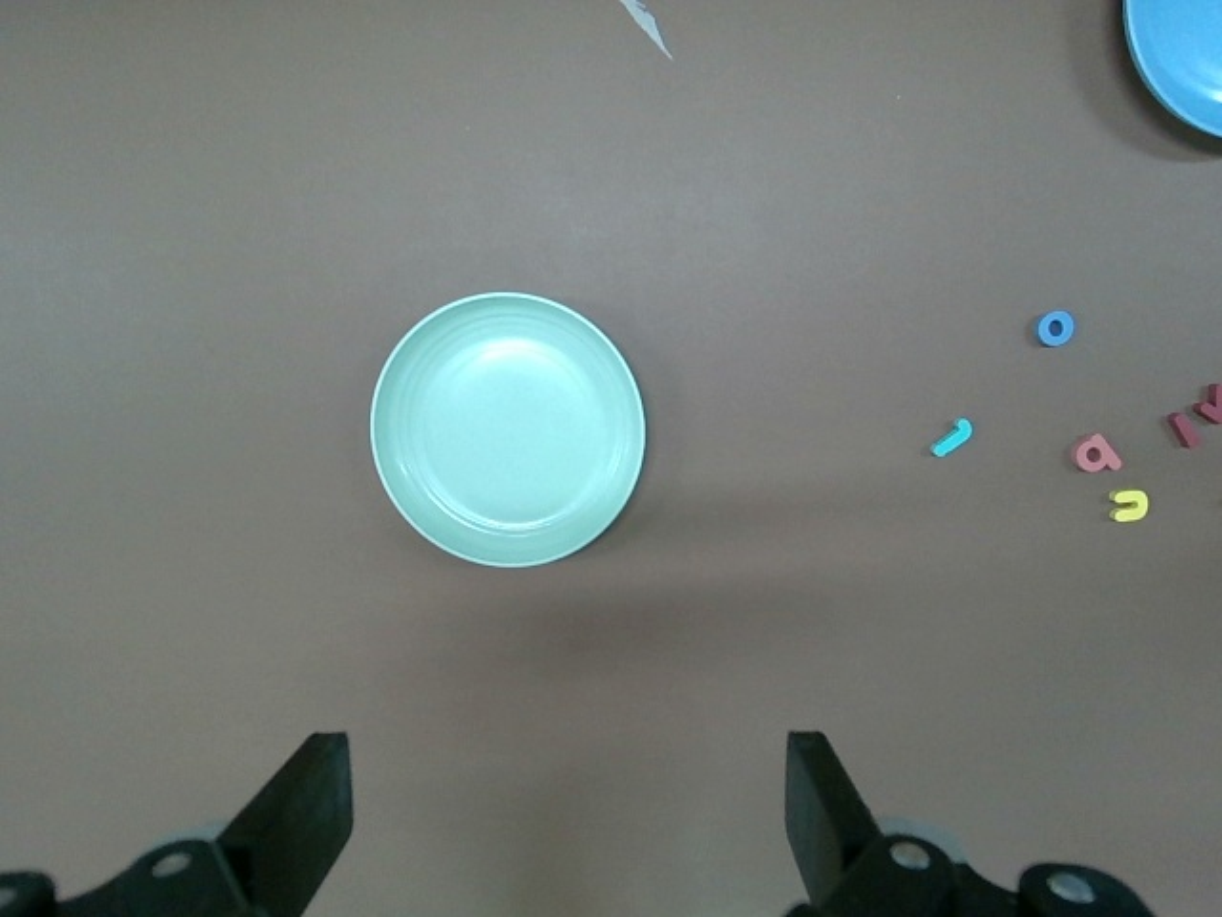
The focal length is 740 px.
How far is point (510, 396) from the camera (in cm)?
54.4
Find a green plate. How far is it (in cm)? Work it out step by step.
Pixel: (506, 426)
Edges: (371, 430), (646, 430)
Size in pixels = 646 - 371 = 275 px
True size ≈ 19.7 cm
Depth = focal length × true size / size in pixels = 740 × 19.7 / 275 = 53.0 cm
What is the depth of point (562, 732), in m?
0.592
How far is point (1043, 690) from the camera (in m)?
0.577
